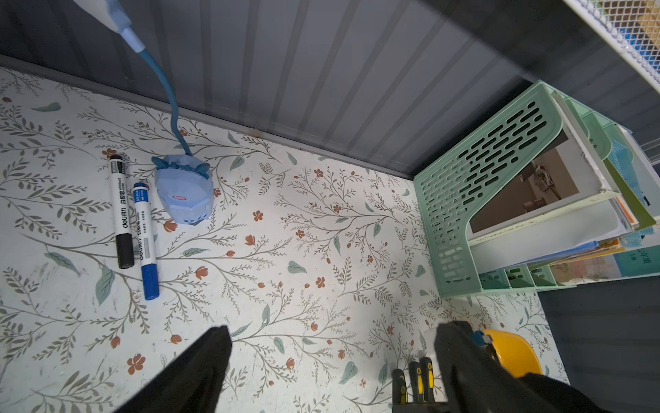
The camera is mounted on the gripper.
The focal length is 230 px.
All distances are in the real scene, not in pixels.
How far apart, point to point, are point (382, 369) and point (553, 200)? Tell me briefly. -> Close to 0.327 meters.
what is distance between point (380, 186) and point (121, 120)
Tell me briefly. -> 0.451 meters or so.
Using depth, how far is point (217, 391) from point (102, 74)? Tell me briefly. -> Approximately 0.480 meters.
Tell me whether point (121, 120) is closer to the camera than point (380, 186). True or false? -> True.
Point (217, 391) and point (553, 200): which one is nearer to the camera? Tell me briefly. -> It looks like point (217, 391) is nearer.
How far is point (526, 140) from where the picture was taken? Tell me briefly. -> 0.341 meters, roughly.
Check whether the distance from the camera to point (102, 74) exceeds 0.2 meters. True or false? -> True.
